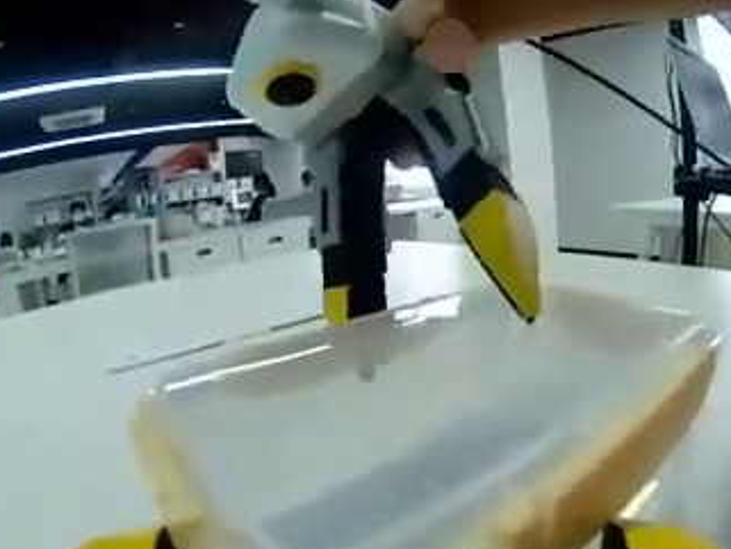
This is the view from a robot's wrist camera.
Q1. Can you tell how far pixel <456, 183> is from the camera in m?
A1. 0.20 m

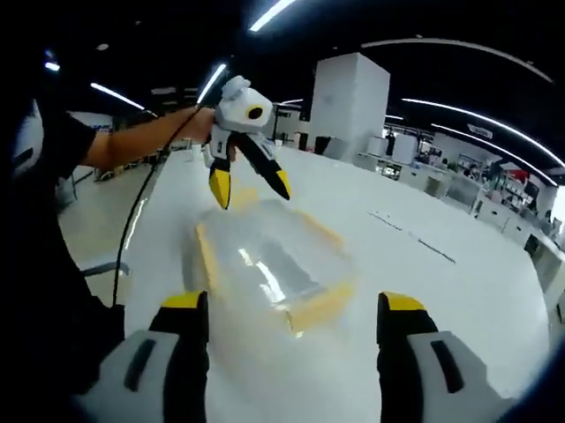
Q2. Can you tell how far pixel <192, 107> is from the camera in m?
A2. 0.25 m

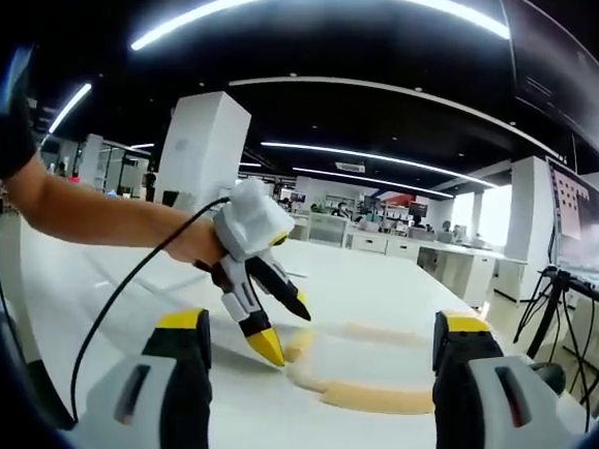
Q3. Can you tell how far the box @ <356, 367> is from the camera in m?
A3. 0.21 m

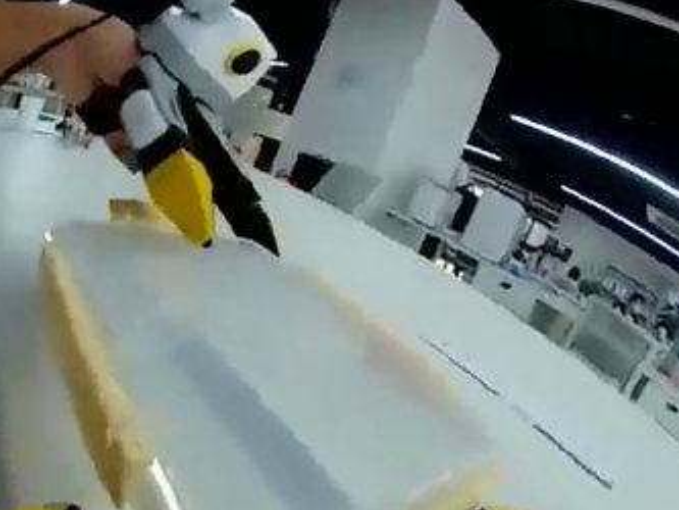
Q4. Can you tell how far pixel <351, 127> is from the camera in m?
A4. 3.32 m

